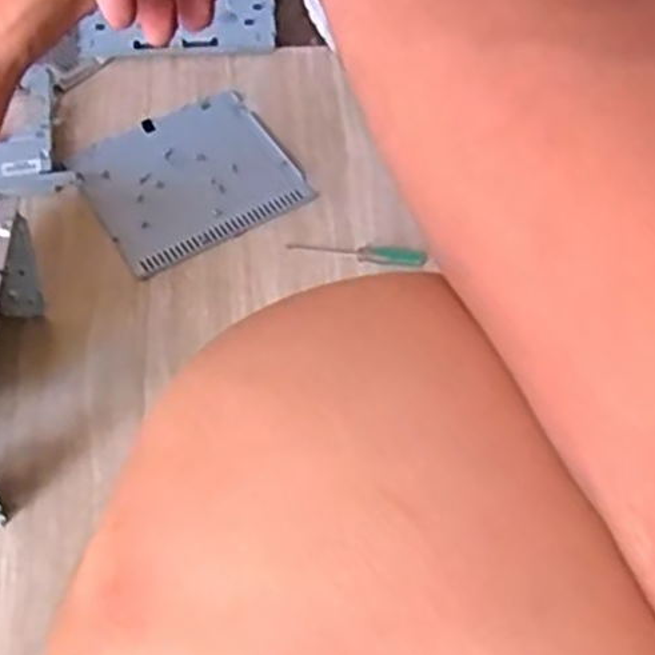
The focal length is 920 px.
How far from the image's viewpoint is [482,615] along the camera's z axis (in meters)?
0.126

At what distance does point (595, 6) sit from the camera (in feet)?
0.476

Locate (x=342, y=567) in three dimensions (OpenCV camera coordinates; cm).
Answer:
(0.2, 3.3, 12.6)

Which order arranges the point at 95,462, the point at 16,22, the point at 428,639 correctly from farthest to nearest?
the point at 95,462, the point at 16,22, the point at 428,639

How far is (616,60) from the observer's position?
0.453 feet

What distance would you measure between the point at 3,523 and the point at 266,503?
0.560 meters

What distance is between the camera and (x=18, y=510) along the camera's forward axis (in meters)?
0.644

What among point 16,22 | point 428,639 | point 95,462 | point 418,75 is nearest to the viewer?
point 428,639

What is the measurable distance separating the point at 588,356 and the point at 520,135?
0.114ft

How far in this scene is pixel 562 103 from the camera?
13.9 centimetres

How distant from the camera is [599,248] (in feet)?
0.433

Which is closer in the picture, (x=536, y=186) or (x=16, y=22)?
(x=536, y=186)

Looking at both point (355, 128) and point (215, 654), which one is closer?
point (215, 654)

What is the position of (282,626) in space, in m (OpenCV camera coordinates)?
(-0.006, 0.040, 0.124)

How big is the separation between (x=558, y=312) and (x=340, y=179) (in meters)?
0.706

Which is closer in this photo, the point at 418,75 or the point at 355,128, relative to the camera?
the point at 418,75

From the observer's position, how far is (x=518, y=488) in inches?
5.39

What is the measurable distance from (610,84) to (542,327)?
0.119 ft

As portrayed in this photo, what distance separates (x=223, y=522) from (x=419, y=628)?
0.030 metres

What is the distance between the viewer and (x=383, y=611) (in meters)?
0.124

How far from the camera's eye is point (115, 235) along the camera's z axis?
2.560 feet

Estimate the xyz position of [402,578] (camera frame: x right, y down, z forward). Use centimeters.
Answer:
(1.0, 3.4, 12.6)
